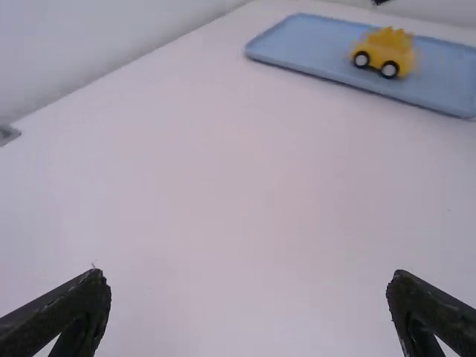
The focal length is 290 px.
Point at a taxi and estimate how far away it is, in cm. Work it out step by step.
Position in the image: (387, 52)
Endpoints: (352, 52), (413, 52)
Apparent size = 413 - 352 = 61 px
Real size ~ 9.2 cm
Depth = focal length * real size / apparent size = 290 * 9.2 / 61 = 43.7 cm
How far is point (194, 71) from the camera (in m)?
0.458
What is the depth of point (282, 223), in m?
0.265
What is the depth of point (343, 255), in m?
0.245
